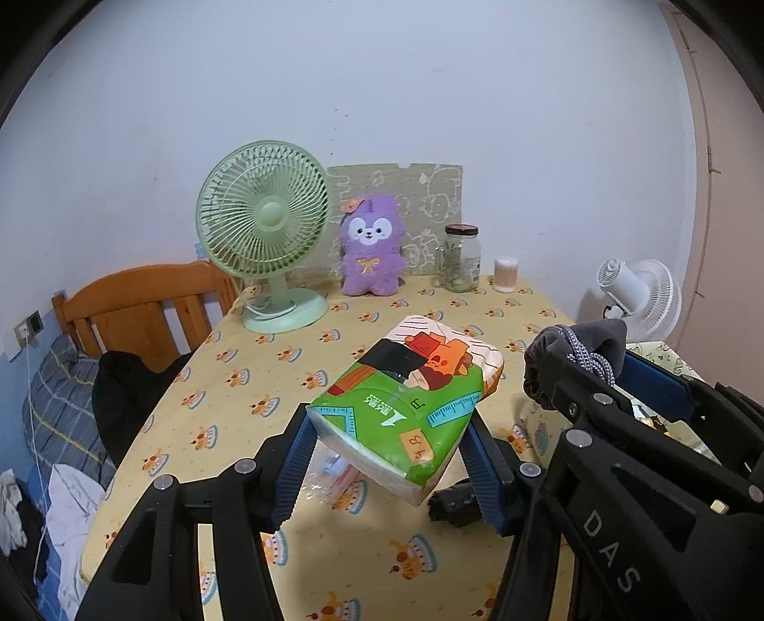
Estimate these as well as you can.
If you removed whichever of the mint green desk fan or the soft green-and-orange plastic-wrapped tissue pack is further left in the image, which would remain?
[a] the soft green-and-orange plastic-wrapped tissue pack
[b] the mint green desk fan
[a] the soft green-and-orange plastic-wrapped tissue pack
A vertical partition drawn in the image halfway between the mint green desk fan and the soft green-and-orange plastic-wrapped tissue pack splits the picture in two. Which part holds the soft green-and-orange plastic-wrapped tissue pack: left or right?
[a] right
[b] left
[a] right
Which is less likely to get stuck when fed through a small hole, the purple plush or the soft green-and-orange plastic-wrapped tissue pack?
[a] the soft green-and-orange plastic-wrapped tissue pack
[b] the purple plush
[a] the soft green-and-orange plastic-wrapped tissue pack
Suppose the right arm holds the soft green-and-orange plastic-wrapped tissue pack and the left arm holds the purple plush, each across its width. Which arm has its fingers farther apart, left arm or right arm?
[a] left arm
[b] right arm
[a] left arm
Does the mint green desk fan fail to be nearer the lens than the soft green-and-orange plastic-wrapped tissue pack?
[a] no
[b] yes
[b] yes
